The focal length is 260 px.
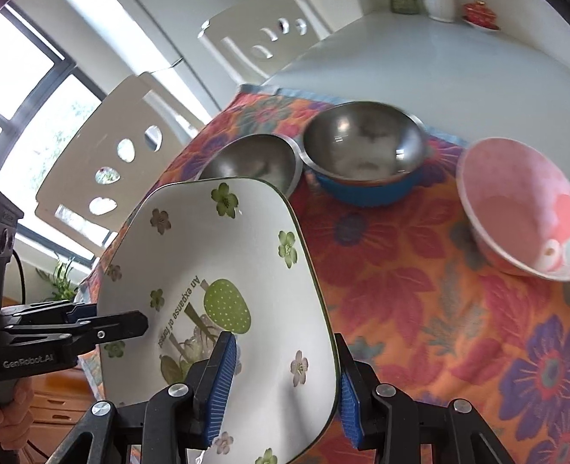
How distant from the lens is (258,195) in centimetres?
13.1

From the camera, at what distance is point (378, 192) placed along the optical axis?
0.689 feet

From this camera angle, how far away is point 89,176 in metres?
0.416

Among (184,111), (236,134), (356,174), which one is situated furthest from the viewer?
(184,111)

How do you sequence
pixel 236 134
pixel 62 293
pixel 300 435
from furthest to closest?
pixel 62 293, pixel 236 134, pixel 300 435

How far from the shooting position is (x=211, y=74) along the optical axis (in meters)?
0.896

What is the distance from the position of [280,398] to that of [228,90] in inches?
43.83

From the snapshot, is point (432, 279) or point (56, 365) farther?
point (432, 279)

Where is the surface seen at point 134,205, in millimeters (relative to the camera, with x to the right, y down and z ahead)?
(-312, -64, 493)

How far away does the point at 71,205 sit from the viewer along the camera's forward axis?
0.403 meters

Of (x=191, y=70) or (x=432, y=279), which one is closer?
(x=432, y=279)

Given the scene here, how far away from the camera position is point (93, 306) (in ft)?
0.565

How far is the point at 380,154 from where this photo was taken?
24.7 cm

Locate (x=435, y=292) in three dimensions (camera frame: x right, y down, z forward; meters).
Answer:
(0.130, 0.047, 0.198)

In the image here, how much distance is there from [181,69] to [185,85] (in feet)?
0.252

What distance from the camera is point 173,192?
163 millimetres

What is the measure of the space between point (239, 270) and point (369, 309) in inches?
4.91

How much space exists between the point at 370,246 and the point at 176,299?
0.568 ft

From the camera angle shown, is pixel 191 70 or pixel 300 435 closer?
pixel 300 435

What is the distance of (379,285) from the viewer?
21.9 cm

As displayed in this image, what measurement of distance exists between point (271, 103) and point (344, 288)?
333 millimetres

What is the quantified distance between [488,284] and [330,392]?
0.631 ft

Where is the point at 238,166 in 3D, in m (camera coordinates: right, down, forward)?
(-0.050, -0.072, 0.279)
